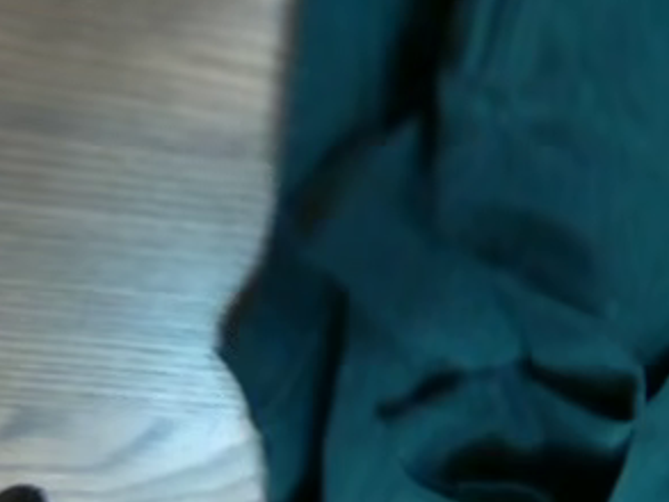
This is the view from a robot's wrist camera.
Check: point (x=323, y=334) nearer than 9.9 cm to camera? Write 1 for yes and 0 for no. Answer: 0
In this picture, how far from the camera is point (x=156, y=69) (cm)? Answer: 17.5 cm
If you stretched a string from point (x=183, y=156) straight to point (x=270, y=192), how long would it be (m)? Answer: 0.023 m
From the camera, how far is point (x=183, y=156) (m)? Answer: 0.185 m
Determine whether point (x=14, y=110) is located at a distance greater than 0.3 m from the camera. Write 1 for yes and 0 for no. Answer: 0
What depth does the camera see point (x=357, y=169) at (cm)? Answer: 18.3 cm
